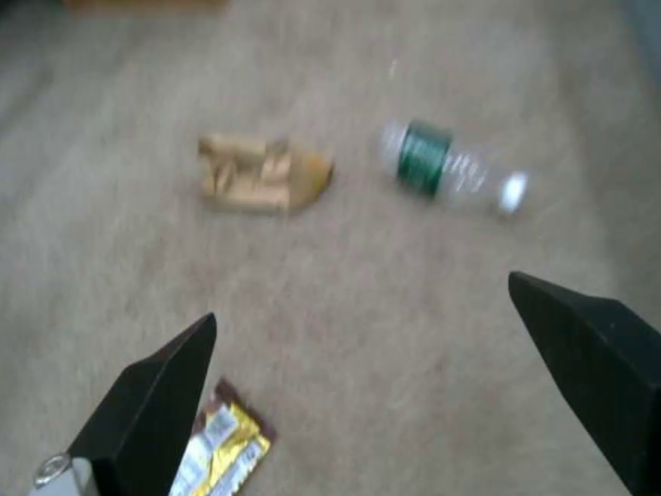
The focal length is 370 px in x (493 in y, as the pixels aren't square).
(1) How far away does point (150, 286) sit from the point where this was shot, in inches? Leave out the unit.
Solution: 17.3
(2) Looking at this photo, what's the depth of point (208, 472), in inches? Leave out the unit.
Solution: 12.7
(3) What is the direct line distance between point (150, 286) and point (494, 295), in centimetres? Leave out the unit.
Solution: 38.7
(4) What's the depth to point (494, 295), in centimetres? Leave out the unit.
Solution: 38.0
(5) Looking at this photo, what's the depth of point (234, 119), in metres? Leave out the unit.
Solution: 0.589
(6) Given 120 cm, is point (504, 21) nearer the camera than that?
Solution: Yes
